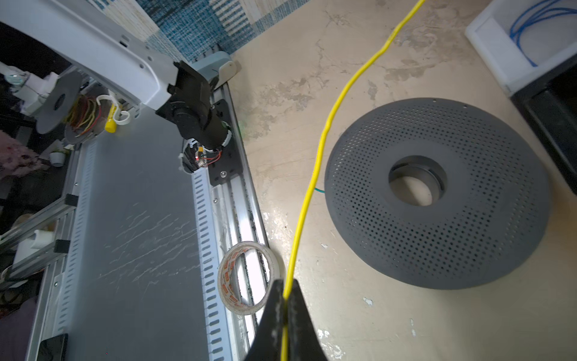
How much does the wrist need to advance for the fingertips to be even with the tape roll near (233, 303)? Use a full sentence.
The forward distance from the fingertips along the tool axis to the tape roll near (233, 303) is 0.124 m.
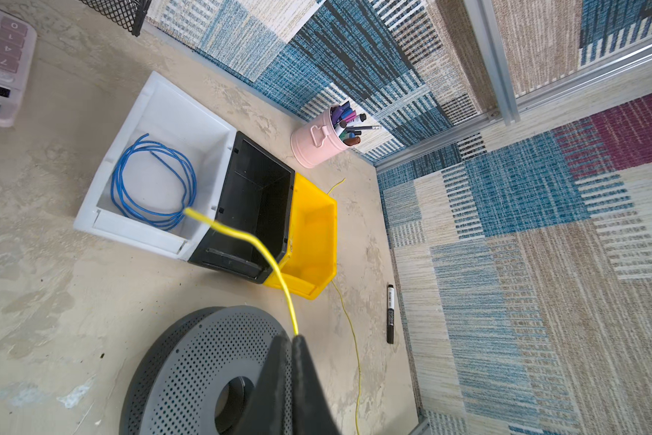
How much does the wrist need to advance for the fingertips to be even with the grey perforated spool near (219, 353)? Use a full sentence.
The forward distance from the fingertips along the tool axis to the grey perforated spool near (219, 353) is 0.121 m.
